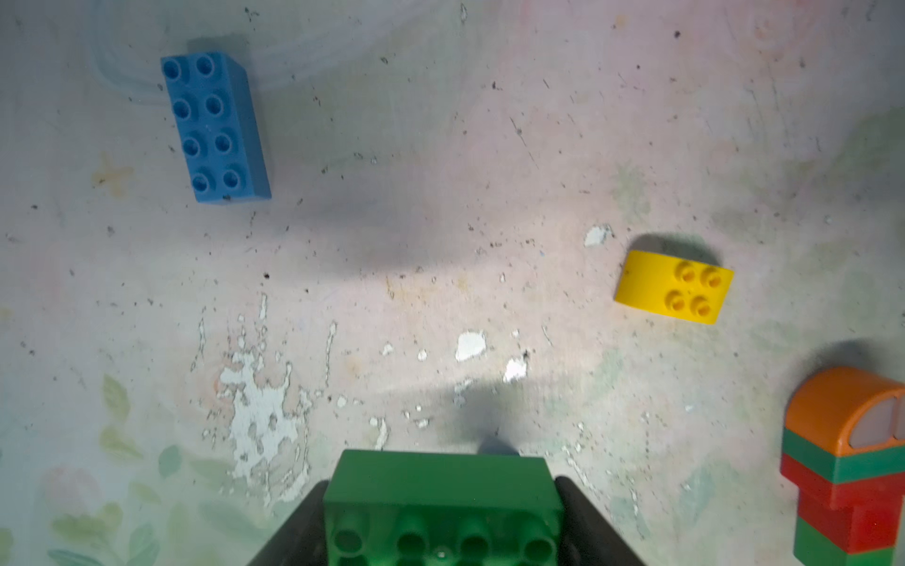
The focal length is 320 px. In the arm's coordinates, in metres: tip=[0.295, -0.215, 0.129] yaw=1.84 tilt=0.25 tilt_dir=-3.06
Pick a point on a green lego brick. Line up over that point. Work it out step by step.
Green lego brick: at (441, 490)
Spot straight below the gripper: (443, 483)
Error right in the image ≈ -0.001 m
Error up in the image ≈ 0.012 m (as if seen from straight overhead; perspective puts the point's pixel below the landing spot)
Image right, in the arm's axes = (cos(yaw), sin(yaw)) = (cos(1.84), sin(1.84)) = (-0.266, 0.964)
Image up, in the arm's axes = (-sin(yaw), cos(yaw)) = (-0.964, -0.266)
Move = error right × image right + error up × image up = -0.001 × (-0.266, 0.964) + 0.012 × (-0.964, -0.266) = (-0.011, -0.004) m
New position = tip + move = (0.295, -0.215) + (-0.011, -0.004) = (0.284, -0.219) m
Length of the move = √((-0.011)² + (-0.004)²) = 0.012 m
Lined up to begin with (within 0.02 m)? 0.012 < 0.02, so yes
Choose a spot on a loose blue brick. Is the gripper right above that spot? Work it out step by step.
Loose blue brick: at (215, 127)
Spot straight below the gripper: (443, 483)
Error right in the image ≈ -0.112 m
Error up in the image ≈ 0.119 m
Image right, in the arm's axes = (cos(yaw), sin(yaw)) = (cos(1.84), sin(1.84)) = (-0.266, 0.964)
Image up, in the arm's axes = (-sin(yaw), cos(yaw)) = (-0.964, -0.266)
Move = error right × image right + error up × image up = -0.112 × (-0.266, 0.964) + 0.119 × (-0.964, -0.266) = (-0.085, -0.140) m
New position = tip + move = (0.295, -0.215) + (-0.085, -0.140) = (0.210, -0.355) m
Length of the move = √((-0.085)² + (-0.140)²) = 0.164 m
Lined up (within 0.02 m)? 0.164 ≥ 0.02, so no
